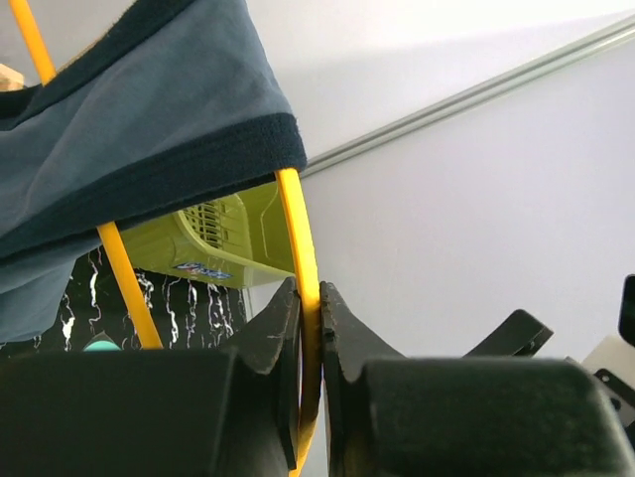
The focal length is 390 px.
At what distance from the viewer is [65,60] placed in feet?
1.714

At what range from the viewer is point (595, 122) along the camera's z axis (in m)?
0.701

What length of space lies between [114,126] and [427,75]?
709 mm

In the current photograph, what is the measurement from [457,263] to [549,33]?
44.5 cm

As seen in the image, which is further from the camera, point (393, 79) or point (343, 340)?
point (393, 79)

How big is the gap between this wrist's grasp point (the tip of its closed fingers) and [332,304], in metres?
0.034

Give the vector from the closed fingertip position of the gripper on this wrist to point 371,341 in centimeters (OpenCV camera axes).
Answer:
(1.4, 0.4, -6.0)

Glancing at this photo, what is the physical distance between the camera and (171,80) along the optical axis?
12.9 cm

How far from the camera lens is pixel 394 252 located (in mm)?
820

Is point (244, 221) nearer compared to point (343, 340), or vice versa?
point (343, 340)

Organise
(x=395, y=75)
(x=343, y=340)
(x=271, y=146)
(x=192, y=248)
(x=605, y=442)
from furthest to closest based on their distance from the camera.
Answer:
1. (x=395, y=75)
2. (x=192, y=248)
3. (x=271, y=146)
4. (x=343, y=340)
5. (x=605, y=442)

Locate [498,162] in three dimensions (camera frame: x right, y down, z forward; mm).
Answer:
(356, -158, 763)

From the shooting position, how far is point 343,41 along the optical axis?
1.978ft

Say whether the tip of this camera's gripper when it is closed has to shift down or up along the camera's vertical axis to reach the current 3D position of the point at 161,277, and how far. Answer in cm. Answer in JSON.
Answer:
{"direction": "down", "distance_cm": 4.2}

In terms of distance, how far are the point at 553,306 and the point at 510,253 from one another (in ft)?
0.380

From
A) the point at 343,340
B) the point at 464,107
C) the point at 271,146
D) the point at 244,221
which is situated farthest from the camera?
the point at 244,221

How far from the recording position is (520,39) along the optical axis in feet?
2.242

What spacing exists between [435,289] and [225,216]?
0.467 meters

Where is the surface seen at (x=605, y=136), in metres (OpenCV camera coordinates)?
(0.518, -0.190, 0.690)

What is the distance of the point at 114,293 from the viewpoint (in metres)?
0.572

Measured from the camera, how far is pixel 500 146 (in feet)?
2.518

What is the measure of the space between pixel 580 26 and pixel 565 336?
55.1 cm

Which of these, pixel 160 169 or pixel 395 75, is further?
pixel 395 75

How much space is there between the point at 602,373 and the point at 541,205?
60.4 centimetres

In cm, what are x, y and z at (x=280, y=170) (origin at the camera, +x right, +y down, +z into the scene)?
(-1.2, -2.2, 11.9)

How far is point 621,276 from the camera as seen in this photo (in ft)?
2.105

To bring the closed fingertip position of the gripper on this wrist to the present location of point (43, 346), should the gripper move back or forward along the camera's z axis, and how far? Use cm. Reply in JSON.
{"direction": "forward", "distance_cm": 31.3}
